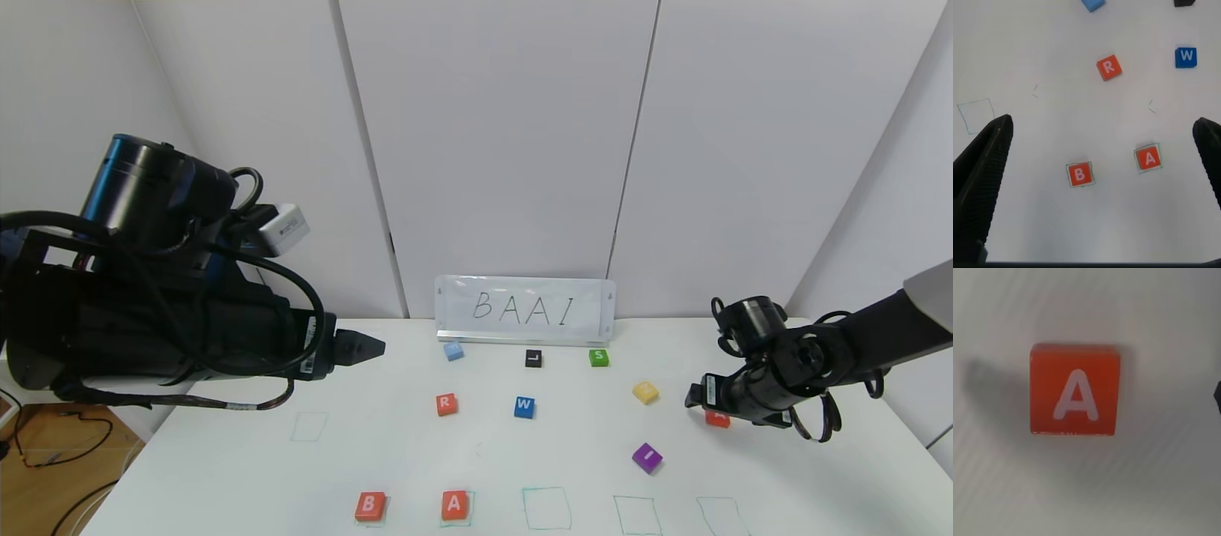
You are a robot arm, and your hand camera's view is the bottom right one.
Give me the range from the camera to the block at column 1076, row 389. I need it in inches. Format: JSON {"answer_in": 4.8}
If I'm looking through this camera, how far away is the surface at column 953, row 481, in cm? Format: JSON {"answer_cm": 14.8}
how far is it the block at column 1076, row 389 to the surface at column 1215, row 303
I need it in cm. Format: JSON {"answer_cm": 5.9}
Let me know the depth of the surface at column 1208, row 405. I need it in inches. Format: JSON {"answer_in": 5.7}
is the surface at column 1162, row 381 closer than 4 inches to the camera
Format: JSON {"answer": false}
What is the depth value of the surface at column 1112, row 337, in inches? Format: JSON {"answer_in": 5.2}
